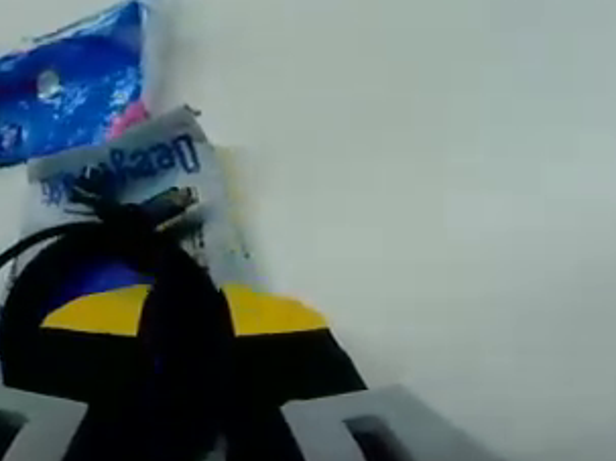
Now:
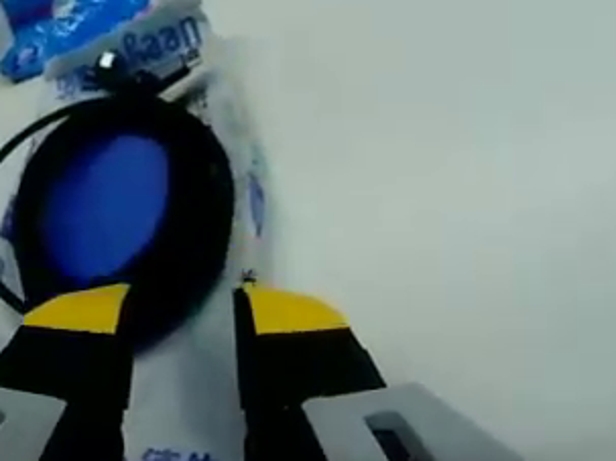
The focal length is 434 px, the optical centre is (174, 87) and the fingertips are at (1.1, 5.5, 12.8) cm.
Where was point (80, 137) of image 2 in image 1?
[65, 263]
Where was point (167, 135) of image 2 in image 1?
[162, 272]
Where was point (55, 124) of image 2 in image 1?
[40, 247]
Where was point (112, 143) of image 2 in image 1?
[106, 266]
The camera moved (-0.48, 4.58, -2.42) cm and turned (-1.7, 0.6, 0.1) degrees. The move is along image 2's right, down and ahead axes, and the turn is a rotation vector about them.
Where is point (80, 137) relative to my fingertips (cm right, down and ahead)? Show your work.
Match in image 1: (65, 263)
Lens distortion: too large to triangulate
Depth by eye ≈ 19.3 cm
Right of the camera = (x − centre x) × depth / focal length = (80 − 174) × 19.3 / 434 = -4.2 cm
Down from the camera = (y − centre y) × depth / focal length = (137 − 87) × 19.3 / 434 = 2.2 cm
Offset = (right, down, depth) − fingertips = (-4.2, 2.2, 19.3) − (1.1, 5.5, 12.8) = (-5.3, -3.3, 6.5) cm
Between the fingers? no
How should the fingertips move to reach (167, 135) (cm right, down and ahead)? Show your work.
Match in image 1: (162, 272)
Lens distortion: too large to triangulate
Depth by eye ≈ 17.3 cm
Right of the camera = (x − centre x) × depth / focal length = (167 − 174) × 17.3 / 434 = -0.3 cm
Down from the camera = (y − centre y) × depth / focal length = (135 − 87) × 17.3 / 434 = 1.9 cm
Offset = (right, down, depth) − fingertips = (-0.3, 1.9, 17.3) − (1.1, 5.5, 12.8) = (-1.4, -3.6, 4.5) cm
Between the fingers? no
